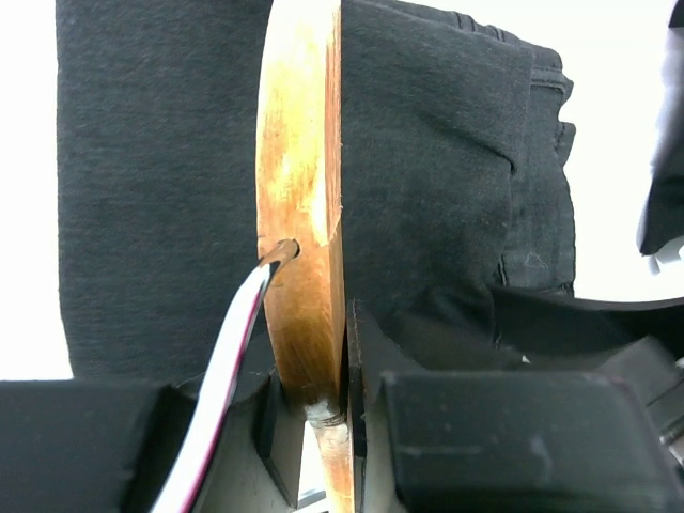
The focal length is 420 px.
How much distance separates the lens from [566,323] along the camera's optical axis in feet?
0.65

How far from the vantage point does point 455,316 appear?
255mm

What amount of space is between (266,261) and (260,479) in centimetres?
3.4

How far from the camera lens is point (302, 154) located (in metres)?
0.07

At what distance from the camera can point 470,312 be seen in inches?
10.22

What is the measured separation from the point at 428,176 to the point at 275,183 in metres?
0.18

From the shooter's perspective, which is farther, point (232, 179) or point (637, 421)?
point (232, 179)

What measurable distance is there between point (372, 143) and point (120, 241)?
133 mm

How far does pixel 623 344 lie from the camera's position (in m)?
0.17

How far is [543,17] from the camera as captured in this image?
268 millimetres

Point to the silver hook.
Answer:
[229, 363]

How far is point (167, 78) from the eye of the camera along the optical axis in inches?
7.10

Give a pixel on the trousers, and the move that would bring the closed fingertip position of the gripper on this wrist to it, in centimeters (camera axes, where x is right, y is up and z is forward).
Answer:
[448,159], offset (6.7, 7.7, 9.5)

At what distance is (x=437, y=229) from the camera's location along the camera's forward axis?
248 millimetres

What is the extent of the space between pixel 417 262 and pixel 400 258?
0.01 meters

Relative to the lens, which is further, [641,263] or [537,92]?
[641,263]

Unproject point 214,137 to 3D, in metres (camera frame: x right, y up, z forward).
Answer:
(-0.060, 0.058, 0.192)

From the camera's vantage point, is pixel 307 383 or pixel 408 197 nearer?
pixel 307 383

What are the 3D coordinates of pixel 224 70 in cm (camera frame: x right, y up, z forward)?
(-5.4, 8.7, 18.7)
